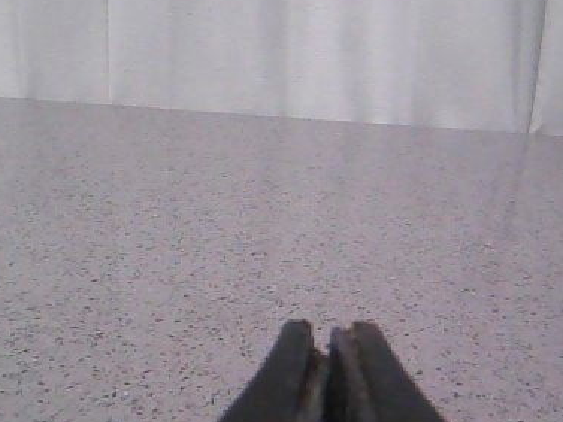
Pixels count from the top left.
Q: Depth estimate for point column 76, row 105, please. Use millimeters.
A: About 772 mm
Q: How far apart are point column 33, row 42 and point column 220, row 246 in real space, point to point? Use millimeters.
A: About 437 mm
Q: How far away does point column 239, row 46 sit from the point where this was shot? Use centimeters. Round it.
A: About 76 cm
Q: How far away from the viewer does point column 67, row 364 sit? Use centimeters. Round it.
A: About 31 cm
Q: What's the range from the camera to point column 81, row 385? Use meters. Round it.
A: About 0.30 m
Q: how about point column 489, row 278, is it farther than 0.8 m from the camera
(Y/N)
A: N
